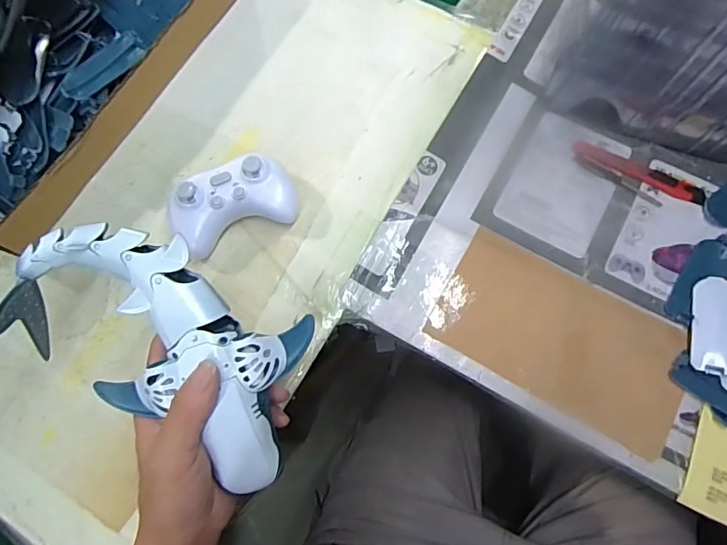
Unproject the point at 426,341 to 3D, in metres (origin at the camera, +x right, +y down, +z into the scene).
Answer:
(0.054, 0.059, 0.436)

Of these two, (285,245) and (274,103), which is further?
(274,103)

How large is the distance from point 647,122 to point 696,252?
0.13 meters

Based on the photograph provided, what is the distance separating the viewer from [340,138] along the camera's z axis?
1.602 feet

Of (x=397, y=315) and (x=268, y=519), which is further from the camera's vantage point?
(x=268, y=519)

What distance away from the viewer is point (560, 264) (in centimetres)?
45.6

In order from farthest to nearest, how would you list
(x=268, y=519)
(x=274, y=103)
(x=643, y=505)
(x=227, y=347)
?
(x=268, y=519) → (x=643, y=505) → (x=274, y=103) → (x=227, y=347)

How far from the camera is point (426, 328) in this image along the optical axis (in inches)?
17.28

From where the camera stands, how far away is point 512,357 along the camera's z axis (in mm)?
437

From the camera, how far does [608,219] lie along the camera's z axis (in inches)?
18.28

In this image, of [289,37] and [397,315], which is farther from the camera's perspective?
[289,37]

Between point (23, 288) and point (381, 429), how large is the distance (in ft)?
1.43

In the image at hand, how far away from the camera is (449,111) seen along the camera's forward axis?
49.1 cm

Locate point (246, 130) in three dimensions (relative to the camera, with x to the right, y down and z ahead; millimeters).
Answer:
(-117, -141, 494)

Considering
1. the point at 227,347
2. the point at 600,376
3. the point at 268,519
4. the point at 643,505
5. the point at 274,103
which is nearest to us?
the point at 227,347

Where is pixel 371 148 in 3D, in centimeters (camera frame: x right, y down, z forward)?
(0.8, -12.0, 48.2)

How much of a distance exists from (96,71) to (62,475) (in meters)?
0.36

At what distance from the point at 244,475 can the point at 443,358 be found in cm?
18.7

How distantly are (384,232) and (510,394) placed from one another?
17.5cm

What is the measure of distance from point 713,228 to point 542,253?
0.15m

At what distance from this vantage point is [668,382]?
42.0 centimetres

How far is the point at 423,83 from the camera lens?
19.77 inches

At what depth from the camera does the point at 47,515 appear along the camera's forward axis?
15.49 inches
